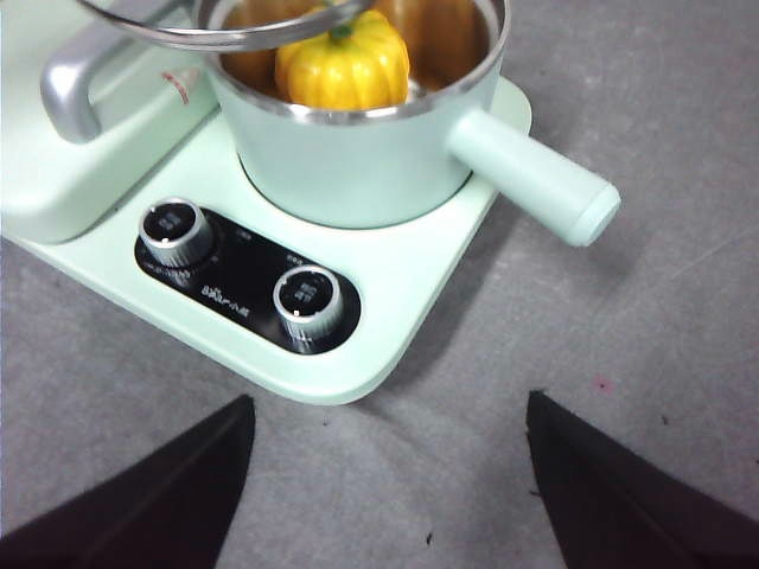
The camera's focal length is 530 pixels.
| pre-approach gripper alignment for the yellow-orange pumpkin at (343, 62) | Left by 0.026 m; up by 0.079 m. |
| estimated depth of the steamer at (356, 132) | 0.240 m. |
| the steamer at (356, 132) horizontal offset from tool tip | Left by 0.015 m. |
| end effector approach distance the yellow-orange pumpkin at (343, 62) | 0.223 m. |
